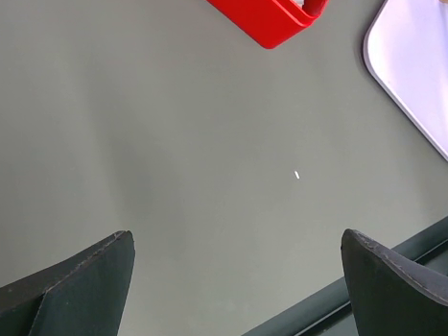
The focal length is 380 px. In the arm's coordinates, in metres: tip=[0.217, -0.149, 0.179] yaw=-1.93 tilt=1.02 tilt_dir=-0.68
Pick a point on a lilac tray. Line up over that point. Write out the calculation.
Lilac tray: at (426, 46)
Where the gripper would land: (143, 229)
Error right in the image ≈ 0.335 m
Error up in the image ≈ 0.217 m
Image right, in the arm's axes = (cos(yaw), sin(yaw)) = (cos(-1.93), sin(-1.93)) = (-0.352, -0.936)
Image up, in the arm's axes = (-sin(yaw), cos(yaw)) = (0.936, -0.352)
Move = error right · image right + error up · image up = 0.335 · (-0.352, -0.936) + 0.217 · (0.936, -0.352) = (0.085, -0.390) m
Goal = tip + move = (0.217, -0.149) + (0.085, -0.390) = (0.302, -0.539) m
Distance to move = √(0.085² + (-0.390)²) = 0.399 m
Already lined up (within 0.02 m)? 0.399 ≥ 0.02, so no
